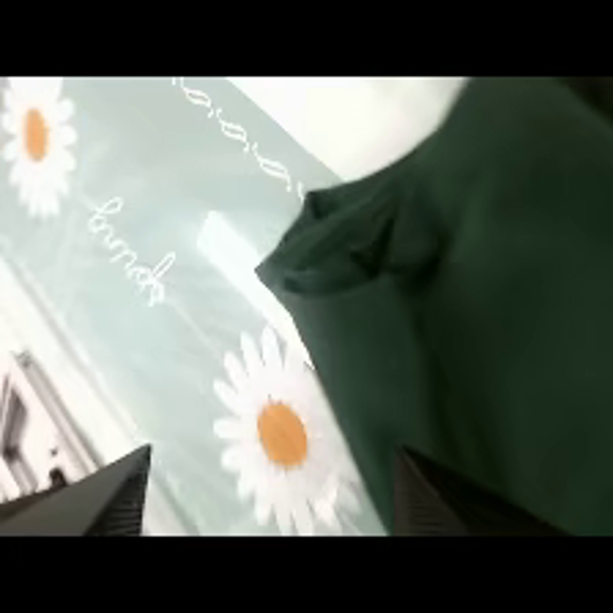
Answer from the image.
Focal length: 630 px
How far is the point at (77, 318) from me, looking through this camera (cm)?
51.7 centimeters

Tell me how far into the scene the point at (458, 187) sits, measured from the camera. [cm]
24.7 centimeters

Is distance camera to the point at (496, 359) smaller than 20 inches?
yep

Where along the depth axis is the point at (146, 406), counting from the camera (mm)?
461 millimeters

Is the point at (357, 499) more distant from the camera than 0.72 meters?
nope

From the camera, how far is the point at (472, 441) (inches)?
10.4 inches

